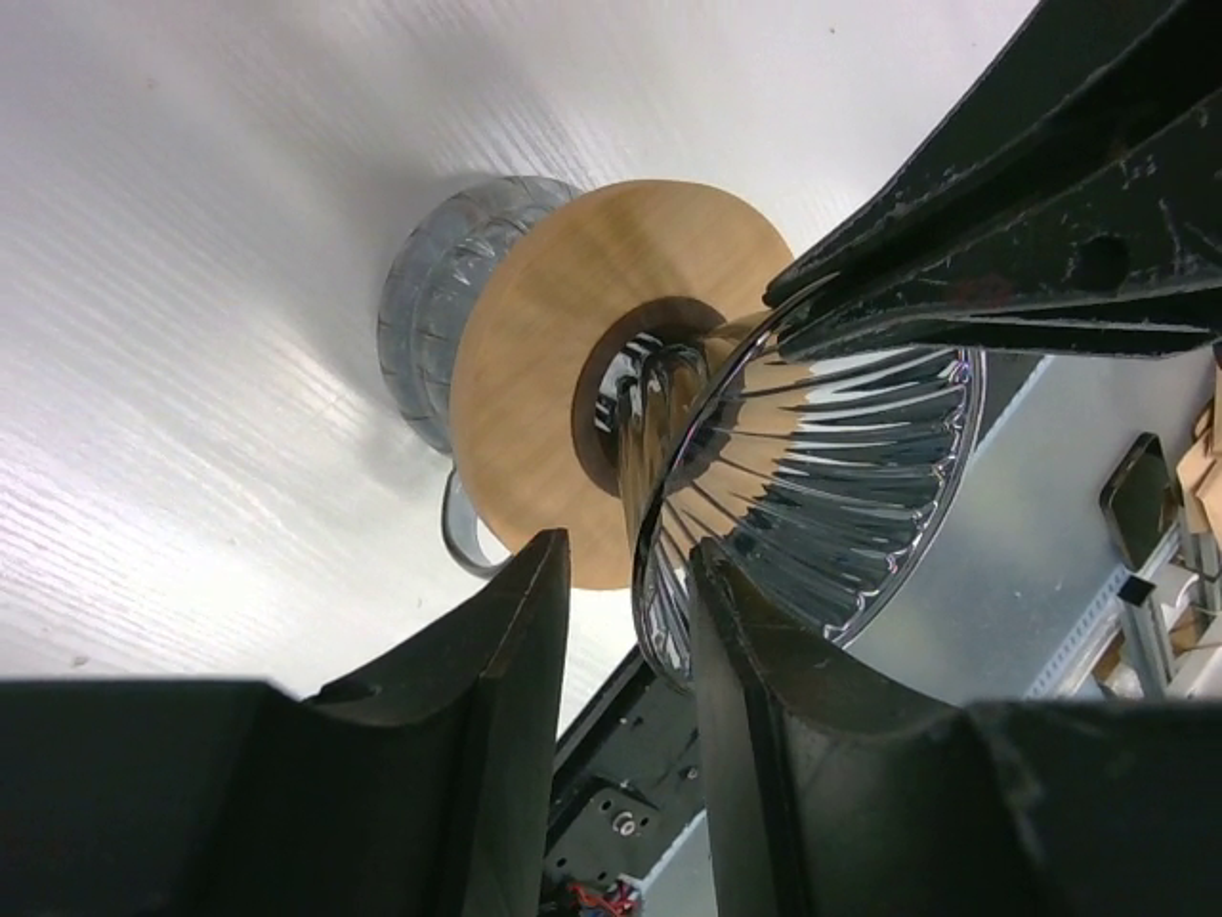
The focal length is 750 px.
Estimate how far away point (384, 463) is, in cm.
28.7
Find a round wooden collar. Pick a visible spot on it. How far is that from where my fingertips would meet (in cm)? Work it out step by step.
Where the fingertips would meet: at (625, 556), depth ≈ 14.9 cm
Round wooden collar: at (642, 256), depth ≈ 19.3 cm
Ahead = object depth − fingertip depth = 19.3 − 14.9 = 4.4 cm
Right of the fingertips ≈ 0.5 cm
Down from the fingertips ≈ -7.2 cm
Straight-line distance = √(ahead² + right² + down²) = √(4.4² + 0.5² + (-7.2)²) = 8.5 cm
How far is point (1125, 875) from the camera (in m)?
0.03
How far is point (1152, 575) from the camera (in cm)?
77.5
